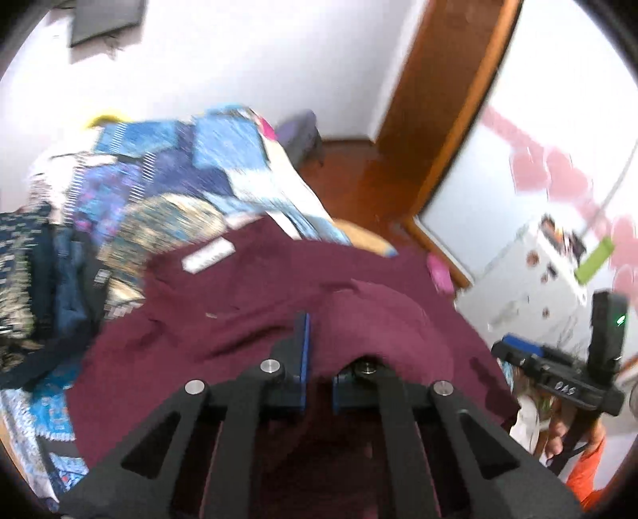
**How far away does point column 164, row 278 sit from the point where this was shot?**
24.3cm

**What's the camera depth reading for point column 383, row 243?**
43.4cm

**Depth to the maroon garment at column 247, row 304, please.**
25.3cm

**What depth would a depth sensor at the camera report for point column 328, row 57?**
124.2cm

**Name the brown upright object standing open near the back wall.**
It is a wooden door.

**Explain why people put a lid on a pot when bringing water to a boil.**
A lid traps heat so the water boils sooner.

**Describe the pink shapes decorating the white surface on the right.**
They are pink hearts.

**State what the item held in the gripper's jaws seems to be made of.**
It seems to be made of soft fabric.

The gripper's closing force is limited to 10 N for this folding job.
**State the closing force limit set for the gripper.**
The closing force limit is 10 N.

